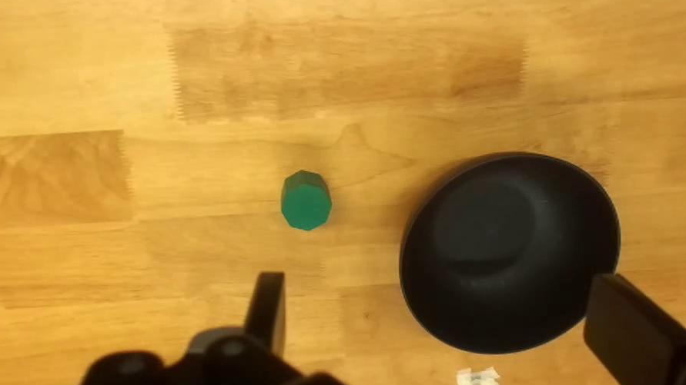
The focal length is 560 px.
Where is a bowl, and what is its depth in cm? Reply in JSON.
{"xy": [511, 262], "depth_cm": 50.2}
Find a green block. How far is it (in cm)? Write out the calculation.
Position in the image: (306, 203)
Endpoints: (306, 170), (306, 230)
Size in the image = 230 − 170 = 60 px
True size ≈ 4.9 cm
Depth = focal length × true size ÷ size in the image = 560 × 4.9 ÷ 60 = 45.7 cm
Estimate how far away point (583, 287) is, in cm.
46.1
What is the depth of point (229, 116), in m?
0.443
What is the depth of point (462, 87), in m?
0.444
